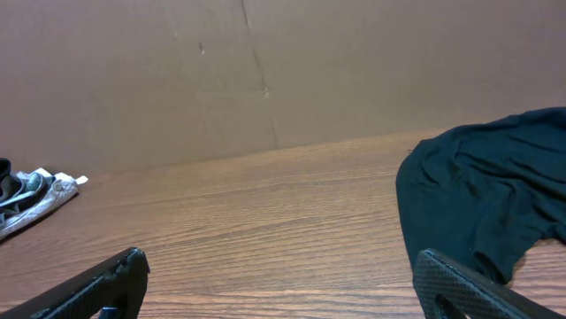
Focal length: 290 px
Need the left-right offset of the black fabric at (482, 174) wrt the fingertips.
Answer: Right: 0.284 meters.
tcp to the black fabric at (482, 174) along the approach axis, how far
Answer: Roughly 0.288 meters.
